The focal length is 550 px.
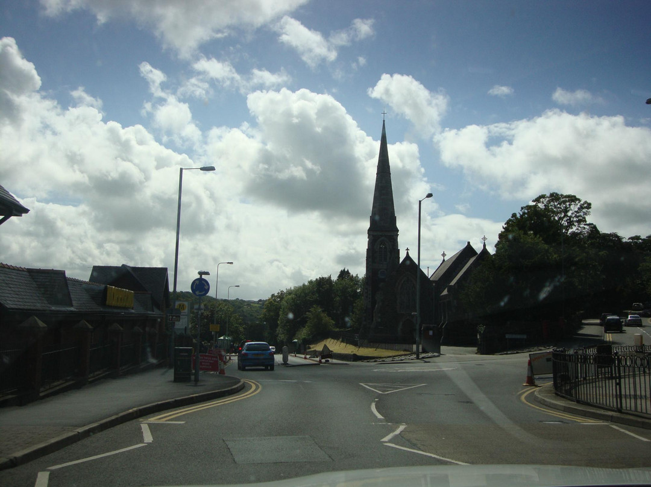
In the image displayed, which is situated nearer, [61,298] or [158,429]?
[158,429]

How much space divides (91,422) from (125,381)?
10040 mm

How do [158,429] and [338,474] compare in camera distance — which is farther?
[158,429]

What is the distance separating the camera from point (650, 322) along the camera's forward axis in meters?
60.1

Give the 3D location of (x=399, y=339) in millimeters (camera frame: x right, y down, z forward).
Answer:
(8570, 11068, 63562)

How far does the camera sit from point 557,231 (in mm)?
56688

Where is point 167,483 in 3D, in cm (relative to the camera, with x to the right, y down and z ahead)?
(-175, 266, 612)

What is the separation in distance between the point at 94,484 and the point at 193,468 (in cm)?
116

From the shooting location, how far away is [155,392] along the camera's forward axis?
577 inches

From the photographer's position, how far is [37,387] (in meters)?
13.7

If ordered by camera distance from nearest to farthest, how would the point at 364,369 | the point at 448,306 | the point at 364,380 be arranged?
the point at 364,380, the point at 364,369, the point at 448,306

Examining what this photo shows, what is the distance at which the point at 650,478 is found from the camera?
3695 mm

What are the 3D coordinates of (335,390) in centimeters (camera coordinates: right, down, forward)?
(31, 458, 1716)

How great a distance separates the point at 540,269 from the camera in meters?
44.5

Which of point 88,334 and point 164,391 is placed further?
point 88,334

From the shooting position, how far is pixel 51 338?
20750 mm

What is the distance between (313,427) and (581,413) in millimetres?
6289

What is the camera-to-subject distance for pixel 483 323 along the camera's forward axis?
47.9 m

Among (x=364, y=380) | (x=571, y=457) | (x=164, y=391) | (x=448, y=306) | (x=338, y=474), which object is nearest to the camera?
(x=338, y=474)

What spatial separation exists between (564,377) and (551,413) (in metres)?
2.91

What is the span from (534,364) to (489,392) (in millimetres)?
4325

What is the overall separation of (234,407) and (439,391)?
7175 millimetres

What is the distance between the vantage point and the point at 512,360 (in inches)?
1211
